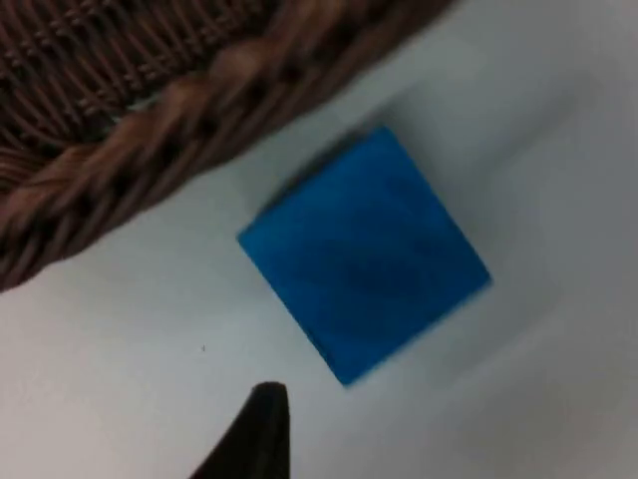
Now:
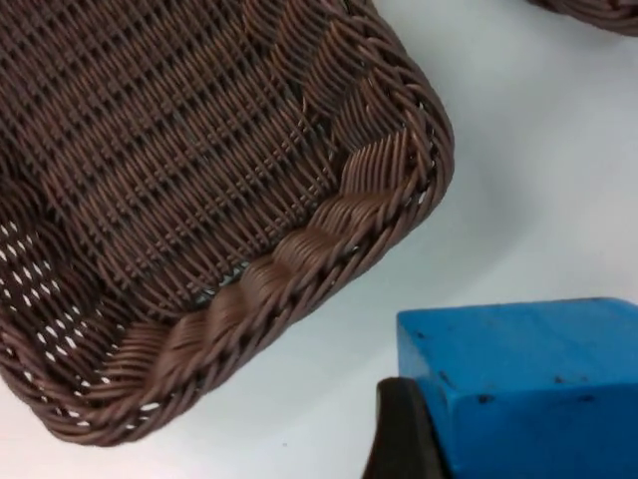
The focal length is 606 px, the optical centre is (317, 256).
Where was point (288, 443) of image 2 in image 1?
[209, 343]
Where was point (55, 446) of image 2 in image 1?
out of view
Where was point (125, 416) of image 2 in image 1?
out of view
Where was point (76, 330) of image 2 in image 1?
out of view
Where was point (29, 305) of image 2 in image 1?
out of view
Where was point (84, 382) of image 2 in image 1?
out of view
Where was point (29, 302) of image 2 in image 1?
out of view
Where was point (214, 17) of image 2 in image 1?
out of view
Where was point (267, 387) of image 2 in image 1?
[189, 266]
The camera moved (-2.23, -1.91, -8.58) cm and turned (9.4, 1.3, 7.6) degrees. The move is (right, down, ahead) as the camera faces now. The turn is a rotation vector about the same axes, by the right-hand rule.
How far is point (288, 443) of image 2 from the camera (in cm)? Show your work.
Match in image 1: (209, 343)
Lens distortion: small
Corrected for the turn = (209, 343) rotated by (-9.4, -1.3, -7.6) degrees = (210, 464)
Disparity in x = 210 - 288 = -78 px
Pixels from centre = 210 - 317 = -107 px
Depth = (focal length * move right - pixels from centre * move ahead) / disparity = (606 * (-2.23) - (-107) * (-8.58)) / (-78) = (-1351.38 - 918.06) / (-78) = -2269.44 / (-78) = 29.1 cm
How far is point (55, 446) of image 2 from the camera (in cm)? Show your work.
Match in image 1: out of view, so can't triangulate
Depth by eye ~ 28.6 cm
